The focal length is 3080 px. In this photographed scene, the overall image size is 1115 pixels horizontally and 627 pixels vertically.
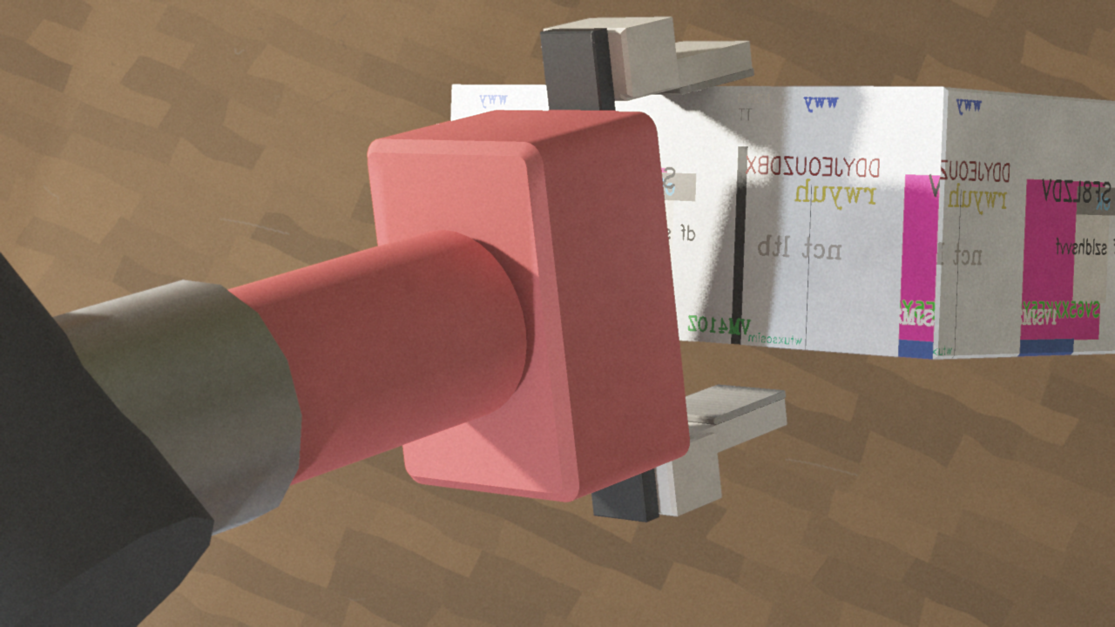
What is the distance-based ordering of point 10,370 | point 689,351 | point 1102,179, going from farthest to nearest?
point 689,351 > point 1102,179 > point 10,370

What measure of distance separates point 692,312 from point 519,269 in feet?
0.27

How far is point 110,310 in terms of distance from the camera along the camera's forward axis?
25.45 inches

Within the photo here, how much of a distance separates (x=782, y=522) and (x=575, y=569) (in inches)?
4.70

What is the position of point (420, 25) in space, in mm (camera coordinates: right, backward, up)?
(-80, -1804, 169)

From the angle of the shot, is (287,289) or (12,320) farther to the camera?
(287,289)

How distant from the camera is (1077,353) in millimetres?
779

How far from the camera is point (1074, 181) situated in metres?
0.77

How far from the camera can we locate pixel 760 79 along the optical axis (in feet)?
5.89

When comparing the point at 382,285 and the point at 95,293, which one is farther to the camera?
the point at 95,293

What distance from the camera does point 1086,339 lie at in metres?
0.78

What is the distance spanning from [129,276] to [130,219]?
34 mm

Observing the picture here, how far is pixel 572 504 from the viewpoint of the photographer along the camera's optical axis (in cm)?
173.0

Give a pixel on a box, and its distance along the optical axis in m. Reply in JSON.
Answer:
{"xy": [881, 217], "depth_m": 0.743}

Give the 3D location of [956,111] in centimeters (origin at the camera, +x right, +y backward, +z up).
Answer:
(9.5, -73.4, 4.8)

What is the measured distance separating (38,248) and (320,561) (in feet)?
0.81

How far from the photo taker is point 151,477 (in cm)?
60.5

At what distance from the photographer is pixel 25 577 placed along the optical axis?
583mm
